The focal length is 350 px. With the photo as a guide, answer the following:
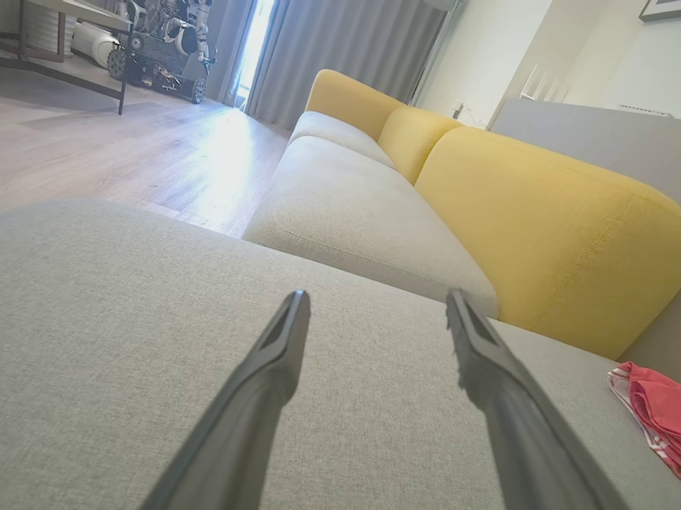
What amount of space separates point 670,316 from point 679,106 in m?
0.872

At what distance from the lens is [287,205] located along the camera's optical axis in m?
0.713

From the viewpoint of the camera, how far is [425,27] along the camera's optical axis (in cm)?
329.1

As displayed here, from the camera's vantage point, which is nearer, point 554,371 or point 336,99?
point 554,371

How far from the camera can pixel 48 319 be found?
253 millimetres

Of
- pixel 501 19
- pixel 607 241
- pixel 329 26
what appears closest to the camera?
pixel 607 241

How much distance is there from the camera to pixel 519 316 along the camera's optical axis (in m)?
0.737

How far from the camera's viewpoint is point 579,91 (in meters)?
1.584

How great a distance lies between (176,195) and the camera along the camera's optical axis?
137.6cm

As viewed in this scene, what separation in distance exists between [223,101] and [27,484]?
380.5 cm

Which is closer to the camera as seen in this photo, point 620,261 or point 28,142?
point 620,261

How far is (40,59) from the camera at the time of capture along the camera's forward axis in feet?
7.801

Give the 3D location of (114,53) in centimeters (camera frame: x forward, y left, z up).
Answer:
(272.3, 167.3, 150.0)

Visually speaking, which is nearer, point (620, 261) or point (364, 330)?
point (364, 330)

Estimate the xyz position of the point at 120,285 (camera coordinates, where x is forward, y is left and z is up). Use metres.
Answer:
(0.307, 0.186, -0.026)

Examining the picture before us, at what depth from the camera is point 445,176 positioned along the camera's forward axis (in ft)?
4.474

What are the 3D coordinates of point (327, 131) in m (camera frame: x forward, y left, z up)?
(1.825, 0.064, 0.636)

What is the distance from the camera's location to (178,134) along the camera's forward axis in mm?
2088

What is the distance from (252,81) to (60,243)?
3558 millimetres

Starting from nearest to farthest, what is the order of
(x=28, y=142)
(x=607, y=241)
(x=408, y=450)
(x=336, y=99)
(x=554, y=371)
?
(x=408, y=450) → (x=554, y=371) → (x=607, y=241) → (x=28, y=142) → (x=336, y=99)

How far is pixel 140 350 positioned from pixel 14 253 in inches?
6.27

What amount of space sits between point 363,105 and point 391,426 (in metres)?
2.777

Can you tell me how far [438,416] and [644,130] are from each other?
1125 millimetres
